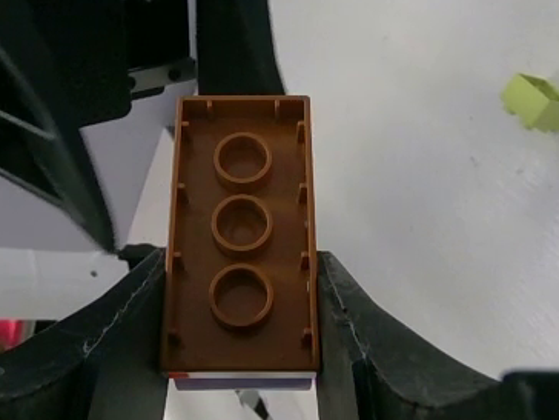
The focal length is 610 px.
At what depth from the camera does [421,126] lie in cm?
46.8

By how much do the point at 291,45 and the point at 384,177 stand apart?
19.8cm

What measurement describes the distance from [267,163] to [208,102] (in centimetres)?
2.2

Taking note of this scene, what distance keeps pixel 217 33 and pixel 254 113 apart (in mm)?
68

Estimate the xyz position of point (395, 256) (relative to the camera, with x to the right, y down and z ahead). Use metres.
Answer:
(0.093, 0.037, 0.489)

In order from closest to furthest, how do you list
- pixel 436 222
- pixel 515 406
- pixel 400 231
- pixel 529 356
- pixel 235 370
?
pixel 515 406, pixel 235 370, pixel 529 356, pixel 436 222, pixel 400 231

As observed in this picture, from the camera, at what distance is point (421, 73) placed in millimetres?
469

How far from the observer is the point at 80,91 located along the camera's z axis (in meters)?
0.211

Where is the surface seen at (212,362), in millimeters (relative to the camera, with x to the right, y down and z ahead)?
(-13, 30, 120)

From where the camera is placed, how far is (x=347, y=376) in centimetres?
7.8

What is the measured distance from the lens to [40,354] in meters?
0.083

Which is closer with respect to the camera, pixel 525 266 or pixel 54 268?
pixel 525 266

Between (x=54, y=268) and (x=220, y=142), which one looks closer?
(x=220, y=142)

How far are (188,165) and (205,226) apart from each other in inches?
0.64

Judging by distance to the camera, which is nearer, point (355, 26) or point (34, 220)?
point (355, 26)

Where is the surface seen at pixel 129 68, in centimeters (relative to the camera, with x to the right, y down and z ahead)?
(-5.8, -5.4, 22.9)

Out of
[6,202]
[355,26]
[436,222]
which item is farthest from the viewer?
[6,202]

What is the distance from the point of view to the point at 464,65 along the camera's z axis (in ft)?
1.425

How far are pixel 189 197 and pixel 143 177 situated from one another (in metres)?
0.805

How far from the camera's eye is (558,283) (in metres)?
0.373

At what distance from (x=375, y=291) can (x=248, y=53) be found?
347 millimetres

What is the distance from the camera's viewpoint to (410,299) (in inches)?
18.64

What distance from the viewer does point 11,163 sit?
187 mm
